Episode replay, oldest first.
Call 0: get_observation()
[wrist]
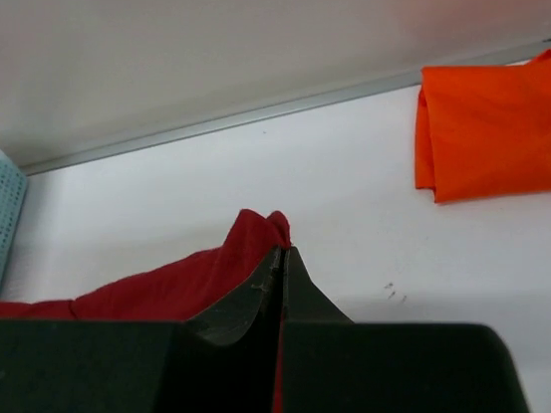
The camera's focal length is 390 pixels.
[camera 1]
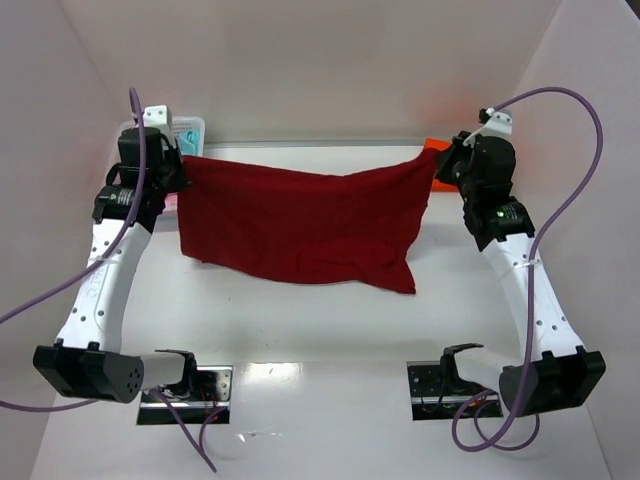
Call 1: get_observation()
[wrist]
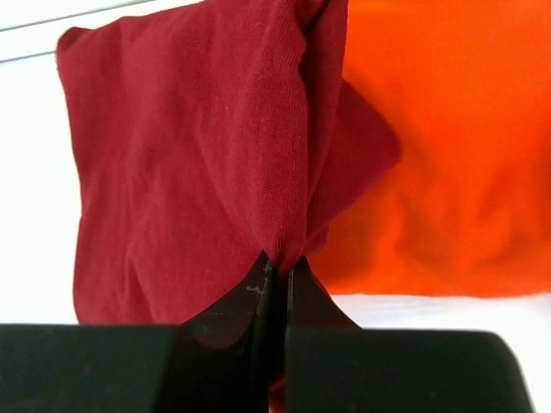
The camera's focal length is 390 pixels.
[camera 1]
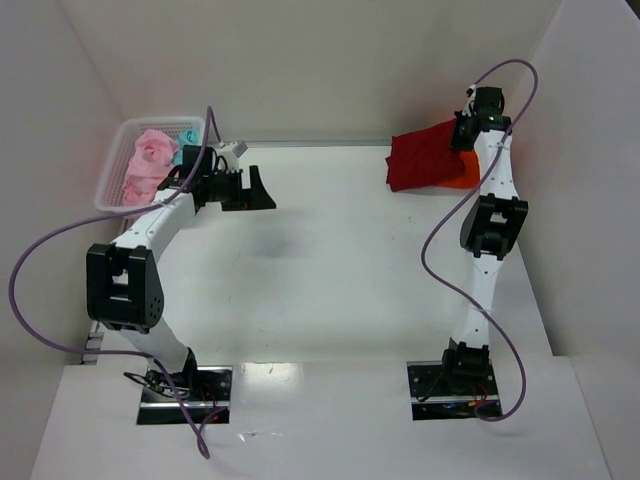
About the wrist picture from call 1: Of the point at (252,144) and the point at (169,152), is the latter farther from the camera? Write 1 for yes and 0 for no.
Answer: 1
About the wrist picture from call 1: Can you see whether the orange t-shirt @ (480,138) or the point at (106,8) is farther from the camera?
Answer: The point at (106,8) sits farther back.
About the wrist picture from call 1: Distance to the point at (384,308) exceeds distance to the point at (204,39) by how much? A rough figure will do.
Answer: My estimate is 10 cm.
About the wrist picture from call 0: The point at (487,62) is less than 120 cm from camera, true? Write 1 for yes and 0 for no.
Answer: 1
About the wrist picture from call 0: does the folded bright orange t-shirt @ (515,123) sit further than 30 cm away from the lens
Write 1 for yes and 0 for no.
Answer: 1
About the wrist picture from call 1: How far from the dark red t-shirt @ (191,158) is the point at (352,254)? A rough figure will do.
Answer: 11 cm or so.
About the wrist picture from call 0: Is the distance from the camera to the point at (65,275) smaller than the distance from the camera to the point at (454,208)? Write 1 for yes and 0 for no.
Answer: 0
